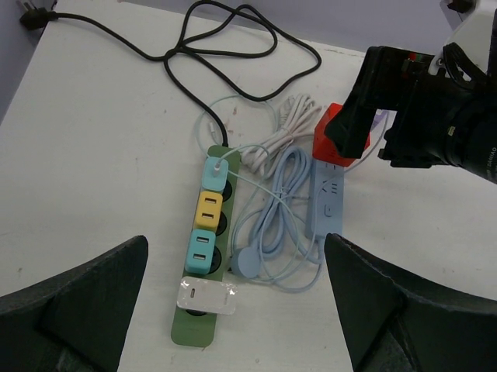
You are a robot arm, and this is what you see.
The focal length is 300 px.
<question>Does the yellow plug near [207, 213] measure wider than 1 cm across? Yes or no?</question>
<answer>yes</answer>
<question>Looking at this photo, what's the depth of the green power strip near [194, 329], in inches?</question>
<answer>12.6 in.</answer>
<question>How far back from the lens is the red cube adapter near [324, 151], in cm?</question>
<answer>42.4 cm, roughly.</answer>
